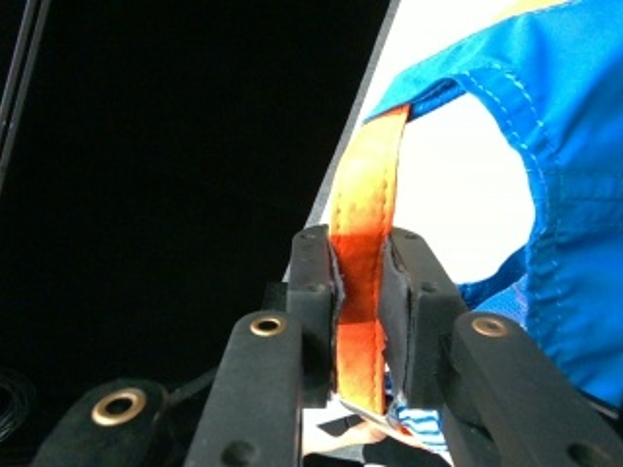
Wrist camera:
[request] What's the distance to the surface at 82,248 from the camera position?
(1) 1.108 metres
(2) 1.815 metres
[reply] (1)
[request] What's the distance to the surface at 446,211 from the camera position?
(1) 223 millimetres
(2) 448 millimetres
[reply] (2)
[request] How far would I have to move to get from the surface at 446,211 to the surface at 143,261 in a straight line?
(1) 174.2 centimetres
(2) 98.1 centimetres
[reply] (2)
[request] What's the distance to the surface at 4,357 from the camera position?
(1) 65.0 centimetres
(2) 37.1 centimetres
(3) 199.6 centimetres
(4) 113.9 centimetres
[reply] (4)
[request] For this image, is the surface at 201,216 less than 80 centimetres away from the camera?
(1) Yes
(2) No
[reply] (2)
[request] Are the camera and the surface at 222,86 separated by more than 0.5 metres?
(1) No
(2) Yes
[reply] (2)
